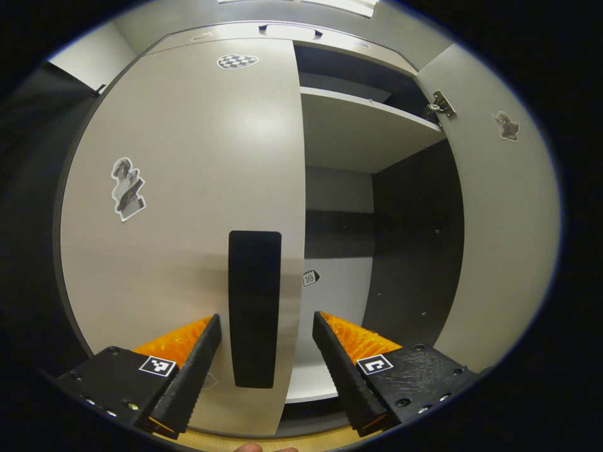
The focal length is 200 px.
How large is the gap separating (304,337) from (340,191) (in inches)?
16.34

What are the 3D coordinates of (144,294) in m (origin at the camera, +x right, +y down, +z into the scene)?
(-0.122, 0.062, 0.114)

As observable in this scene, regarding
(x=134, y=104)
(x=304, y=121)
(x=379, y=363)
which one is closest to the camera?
(x=379, y=363)

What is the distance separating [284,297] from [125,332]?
0.156m

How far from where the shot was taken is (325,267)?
46.2 centimetres

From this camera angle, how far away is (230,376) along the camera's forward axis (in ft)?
0.400

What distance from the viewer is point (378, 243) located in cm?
45.6

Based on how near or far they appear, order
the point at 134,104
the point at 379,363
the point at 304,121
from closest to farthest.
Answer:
the point at 379,363 → the point at 134,104 → the point at 304,121

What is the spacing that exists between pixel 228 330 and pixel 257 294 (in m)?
0.056

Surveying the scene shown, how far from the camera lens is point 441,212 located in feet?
0.848

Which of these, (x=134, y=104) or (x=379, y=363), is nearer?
(x=379, y=363)

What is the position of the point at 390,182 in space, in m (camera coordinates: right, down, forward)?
(0.199, -0.107, 0.405)

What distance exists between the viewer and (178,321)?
0.119 meters

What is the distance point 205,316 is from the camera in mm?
124

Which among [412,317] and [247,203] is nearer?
[247,203]

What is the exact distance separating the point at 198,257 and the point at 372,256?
439 millimetres

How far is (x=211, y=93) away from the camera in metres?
0.137

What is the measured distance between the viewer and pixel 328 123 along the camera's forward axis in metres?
0.248

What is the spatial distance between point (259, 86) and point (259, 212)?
145 millimetres

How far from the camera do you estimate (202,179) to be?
13.2cm

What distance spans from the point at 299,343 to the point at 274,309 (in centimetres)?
39.2

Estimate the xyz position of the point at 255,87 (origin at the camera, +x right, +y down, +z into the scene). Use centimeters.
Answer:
(-3.7, -15.3, 14.7)

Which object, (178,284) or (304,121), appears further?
(304,121)
